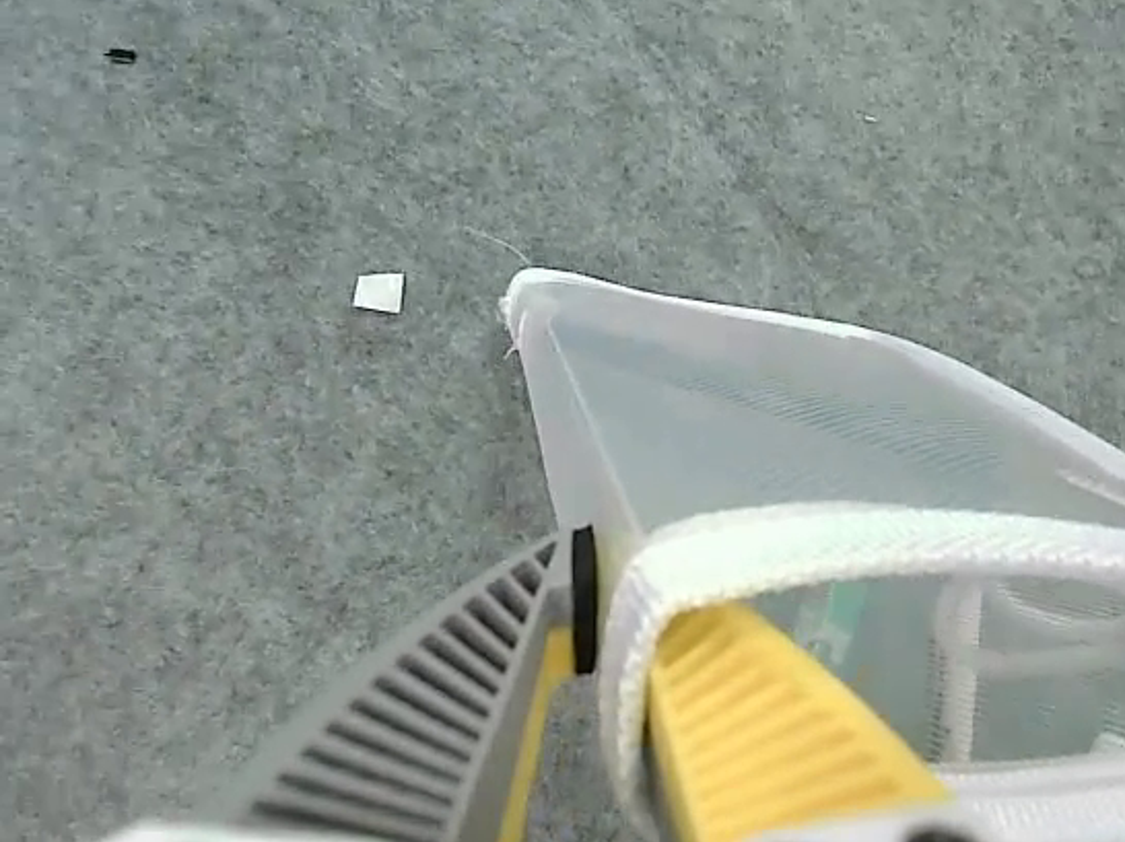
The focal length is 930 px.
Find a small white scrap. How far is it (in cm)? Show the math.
Location: (378, 293)
Edges: (353, 293), (404, 293)
Apparent size = 404 − 353 = 51 px
Actual size ≈ 1.6 cm
Distance from the camera = focal length × actual size ÷ apparent size = 930 × 1.6 ÷ 51 = 29.2 cm
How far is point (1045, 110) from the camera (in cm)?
35.8
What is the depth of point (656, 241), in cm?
31.9
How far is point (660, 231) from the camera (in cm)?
32.0
